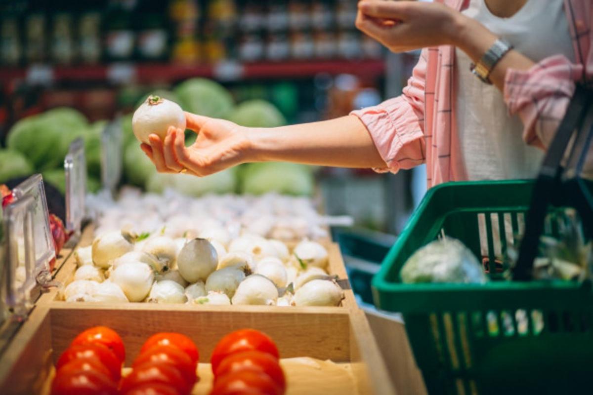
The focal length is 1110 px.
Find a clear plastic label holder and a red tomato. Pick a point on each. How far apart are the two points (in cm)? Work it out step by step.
Clear plastic label holder: at (38, 227), depth ≈ 151.6 cm
Red tomato: at (252, 365), depth ≈ 129.1 cm
Offset across the image ≈ 33.9 cm
Depth offset = 151.6 - 129.1 = 22.5 cm
Total distance = √(offset across the image² + depth offset²) = √(33.9² + 22.5²) = 40.7 cm
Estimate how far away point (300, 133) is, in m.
1.593
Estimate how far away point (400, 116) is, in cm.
158.9
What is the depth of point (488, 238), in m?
1.437
